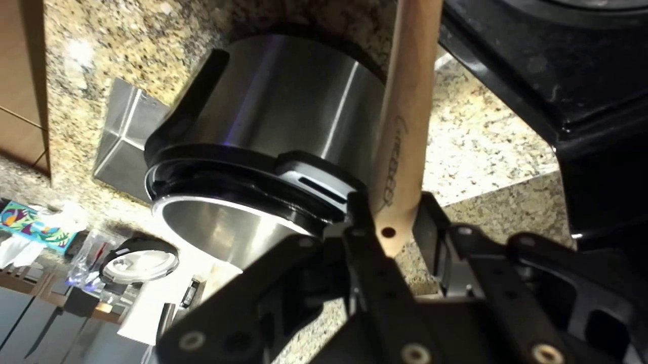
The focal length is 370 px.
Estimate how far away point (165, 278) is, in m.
1.352
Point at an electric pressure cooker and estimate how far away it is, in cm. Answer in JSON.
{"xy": [293, 96], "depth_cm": 31.9}
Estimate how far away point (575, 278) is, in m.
0.103
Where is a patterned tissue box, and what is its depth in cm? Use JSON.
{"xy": [38, 227], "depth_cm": 128.3}
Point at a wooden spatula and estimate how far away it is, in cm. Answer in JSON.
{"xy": [407, 116], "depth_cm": 15.1}
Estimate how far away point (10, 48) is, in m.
1.138
